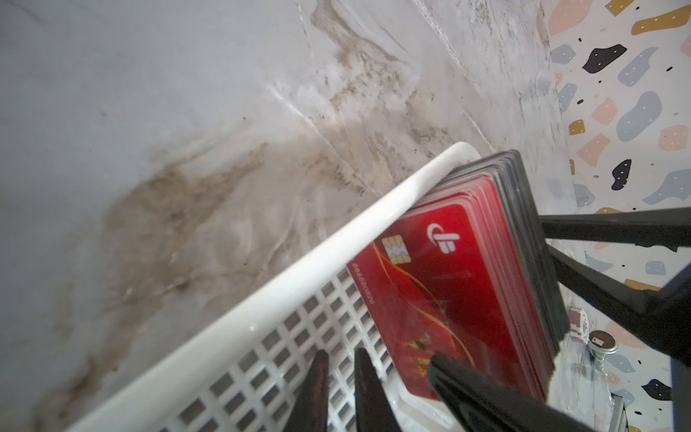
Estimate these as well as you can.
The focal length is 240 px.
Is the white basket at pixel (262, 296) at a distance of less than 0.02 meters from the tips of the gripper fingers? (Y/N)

N

